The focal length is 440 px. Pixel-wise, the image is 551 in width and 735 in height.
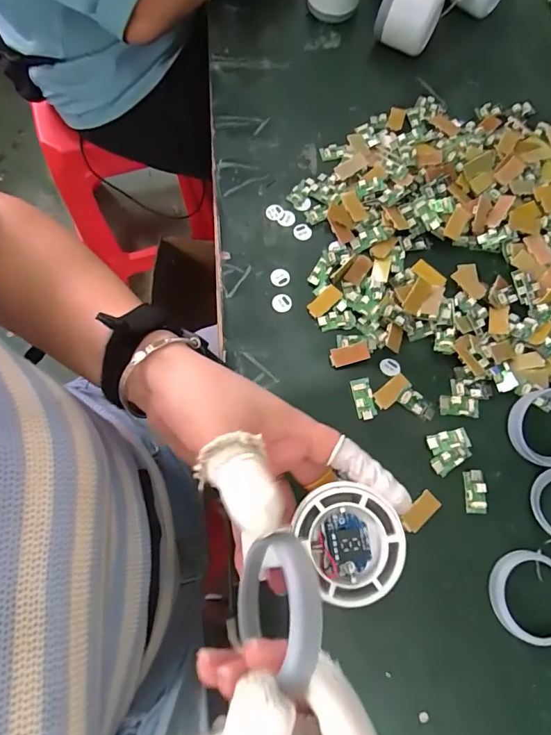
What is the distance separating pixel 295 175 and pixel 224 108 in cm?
10.6

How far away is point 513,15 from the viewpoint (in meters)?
0.525

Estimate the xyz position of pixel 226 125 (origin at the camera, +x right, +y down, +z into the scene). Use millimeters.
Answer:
(-50, -249, 442)

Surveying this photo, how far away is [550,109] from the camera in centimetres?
47.9

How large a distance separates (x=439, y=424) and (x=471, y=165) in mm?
257

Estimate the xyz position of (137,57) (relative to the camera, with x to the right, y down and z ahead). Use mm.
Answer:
(-192, -431, 594)

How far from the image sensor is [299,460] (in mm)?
267

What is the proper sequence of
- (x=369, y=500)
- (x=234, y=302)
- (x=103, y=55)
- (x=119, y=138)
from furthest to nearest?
(x=119, y=138)
(x=103, y=55)
(x=234, y=302)
(x=369, y=500)

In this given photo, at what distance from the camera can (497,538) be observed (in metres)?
0.334

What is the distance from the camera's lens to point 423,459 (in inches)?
13.71

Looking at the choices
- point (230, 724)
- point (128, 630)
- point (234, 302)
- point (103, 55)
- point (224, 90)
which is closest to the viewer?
point (230, 724)

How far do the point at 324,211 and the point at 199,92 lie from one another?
1.205ft

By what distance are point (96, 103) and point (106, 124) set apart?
4.4cm

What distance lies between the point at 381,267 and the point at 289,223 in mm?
96

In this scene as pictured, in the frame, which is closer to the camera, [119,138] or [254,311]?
[254,311]

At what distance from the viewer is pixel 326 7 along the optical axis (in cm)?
49.3

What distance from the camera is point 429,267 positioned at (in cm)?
39.5

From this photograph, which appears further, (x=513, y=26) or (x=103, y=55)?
(x=103, y=55)

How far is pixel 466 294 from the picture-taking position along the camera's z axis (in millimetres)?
390

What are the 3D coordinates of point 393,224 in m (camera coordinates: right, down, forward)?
(0.108, -0.132, 0.396)

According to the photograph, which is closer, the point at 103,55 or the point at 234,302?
the point at 234,302

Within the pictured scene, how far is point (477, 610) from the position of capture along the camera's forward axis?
1.052 ft

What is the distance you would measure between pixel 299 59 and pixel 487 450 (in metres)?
0.466
